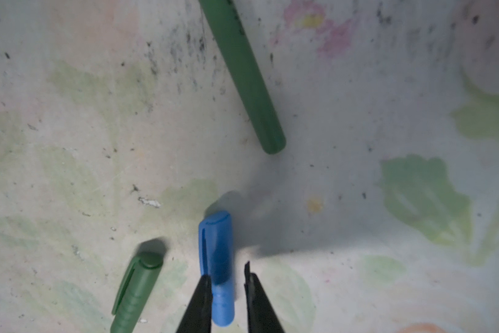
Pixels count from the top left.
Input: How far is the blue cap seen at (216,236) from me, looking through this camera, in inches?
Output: 3.8 in.
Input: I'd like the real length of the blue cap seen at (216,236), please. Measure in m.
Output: 0.055 m.
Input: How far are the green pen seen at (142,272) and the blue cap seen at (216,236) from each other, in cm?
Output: 4.4 cm.
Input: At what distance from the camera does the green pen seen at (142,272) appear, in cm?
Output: 10.5 cm.
